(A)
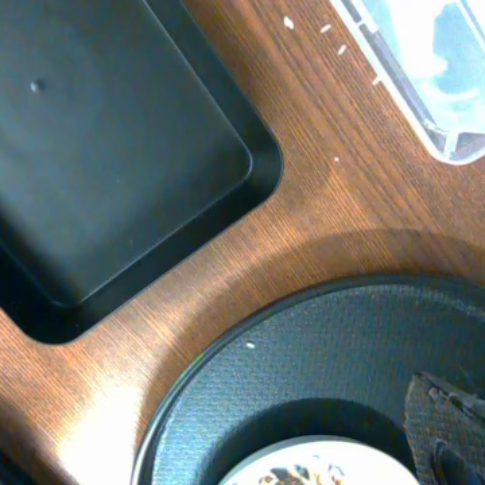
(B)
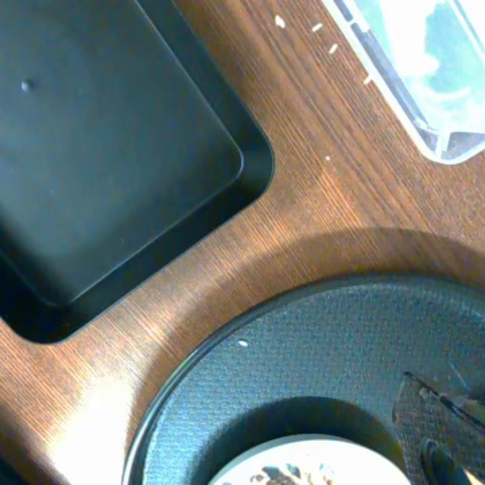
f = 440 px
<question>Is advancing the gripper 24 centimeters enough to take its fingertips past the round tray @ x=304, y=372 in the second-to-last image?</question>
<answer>Yes.</answer>
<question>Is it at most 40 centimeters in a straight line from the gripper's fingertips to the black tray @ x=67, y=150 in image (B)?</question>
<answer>Yes.</answer>
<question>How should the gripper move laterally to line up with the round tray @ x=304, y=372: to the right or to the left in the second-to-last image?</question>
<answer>Right.</answer>
